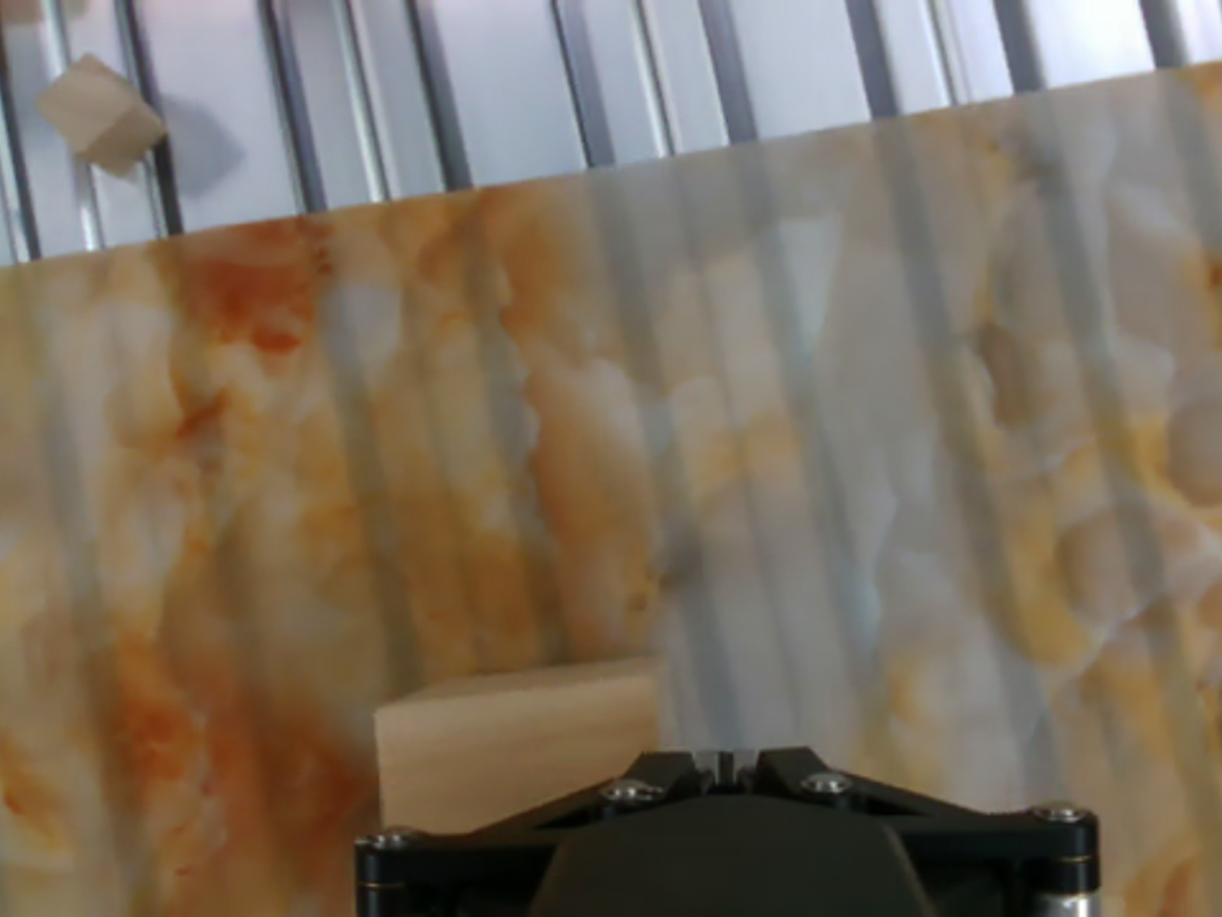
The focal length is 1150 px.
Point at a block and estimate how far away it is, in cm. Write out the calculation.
Position in the image: (497, 742)
Endpoints: (379, 764), (657, 732)
Size in pixels = √((657 - 379)² + (764 - 732)²) = 280 px
Actual size ≈ 5.9 cm
Depth = focal length × actual size / size in pixels = 1150 × 5.9 / 280 = 24.2 cm
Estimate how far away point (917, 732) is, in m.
0.31
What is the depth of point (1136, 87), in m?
0.32
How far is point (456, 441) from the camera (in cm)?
31.3
